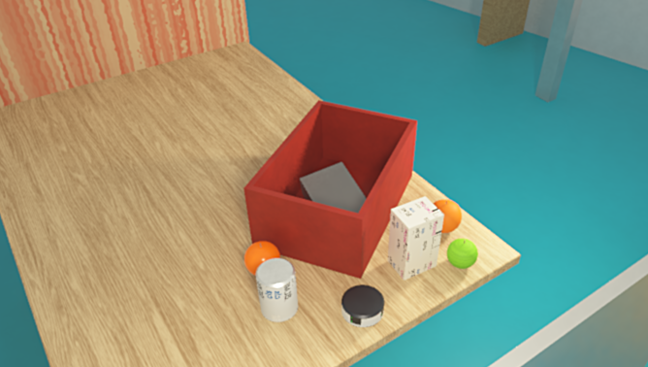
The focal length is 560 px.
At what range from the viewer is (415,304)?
112.9 cm

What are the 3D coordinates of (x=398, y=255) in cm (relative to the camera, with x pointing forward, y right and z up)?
(116.7, 15.5, -15.1)

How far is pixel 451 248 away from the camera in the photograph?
3.870 ft

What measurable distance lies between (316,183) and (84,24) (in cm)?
98.4

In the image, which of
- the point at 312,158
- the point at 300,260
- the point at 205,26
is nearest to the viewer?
the point at 300,260

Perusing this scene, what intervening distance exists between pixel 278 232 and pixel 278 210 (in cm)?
6.5

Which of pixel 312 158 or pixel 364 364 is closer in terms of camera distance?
pixel 312 158

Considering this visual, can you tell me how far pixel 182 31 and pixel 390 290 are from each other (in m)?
1.256

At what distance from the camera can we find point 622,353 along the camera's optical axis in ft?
2.867

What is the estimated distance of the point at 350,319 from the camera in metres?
1.083

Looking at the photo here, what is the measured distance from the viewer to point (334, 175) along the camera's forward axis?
4.368 feet

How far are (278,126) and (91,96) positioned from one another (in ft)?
2.062

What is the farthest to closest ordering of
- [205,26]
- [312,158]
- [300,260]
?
1. [205,26]
2. [312,158]
3. [300,260]

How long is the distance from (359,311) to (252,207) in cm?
31.3

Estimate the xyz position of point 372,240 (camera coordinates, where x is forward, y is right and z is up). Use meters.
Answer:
(1.198, 0.103, -0.121)

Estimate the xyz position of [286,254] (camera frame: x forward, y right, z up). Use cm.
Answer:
(123.9, -8.1, -15.7)

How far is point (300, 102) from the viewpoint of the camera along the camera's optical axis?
1760mm

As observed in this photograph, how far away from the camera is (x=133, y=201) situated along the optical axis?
4.614 ft

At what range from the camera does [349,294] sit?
1110 mm

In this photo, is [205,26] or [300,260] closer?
[300,260]

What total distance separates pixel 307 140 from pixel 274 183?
0.597 feet

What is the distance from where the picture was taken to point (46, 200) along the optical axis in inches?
55.83
